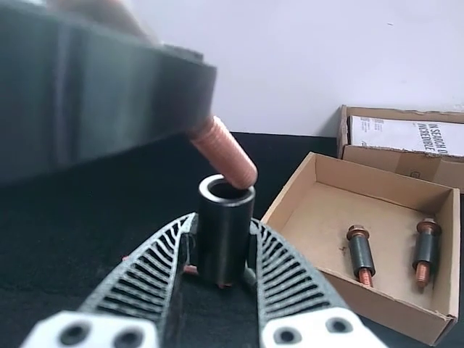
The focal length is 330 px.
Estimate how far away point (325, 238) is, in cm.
32.8
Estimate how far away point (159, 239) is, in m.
0.115
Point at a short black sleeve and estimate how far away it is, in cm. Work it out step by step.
Position in the image: (226, 235)
Opposite edges: (197, 228), (249, 234)
Apparent size = √((249 - 197)² + (234 - 228)²) = 52 px
True size ≈ 2.0 cm
Depth = focal length · true size / apparent size = 330 · 2.0 / 52 = 12.7 cm
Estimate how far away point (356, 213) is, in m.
0.353
